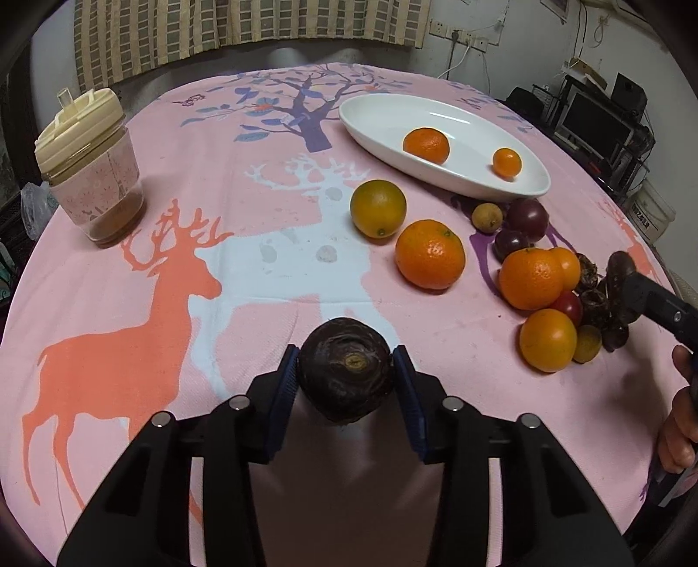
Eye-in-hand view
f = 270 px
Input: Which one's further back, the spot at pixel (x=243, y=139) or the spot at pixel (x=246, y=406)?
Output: spot at pixel (x=243, y=139)
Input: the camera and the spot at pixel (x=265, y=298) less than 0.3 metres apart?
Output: yes
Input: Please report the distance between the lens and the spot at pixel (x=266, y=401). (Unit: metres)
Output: 0.080
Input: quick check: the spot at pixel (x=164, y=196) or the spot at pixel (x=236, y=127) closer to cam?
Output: spot at pixel (x=164, y=196)
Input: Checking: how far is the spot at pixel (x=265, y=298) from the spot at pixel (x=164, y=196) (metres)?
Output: 0.152
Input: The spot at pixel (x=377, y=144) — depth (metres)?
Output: 0.197
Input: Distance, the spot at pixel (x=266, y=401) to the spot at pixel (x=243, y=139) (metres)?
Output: 0.283
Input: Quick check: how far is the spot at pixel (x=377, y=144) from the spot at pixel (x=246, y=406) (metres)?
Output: 0.205
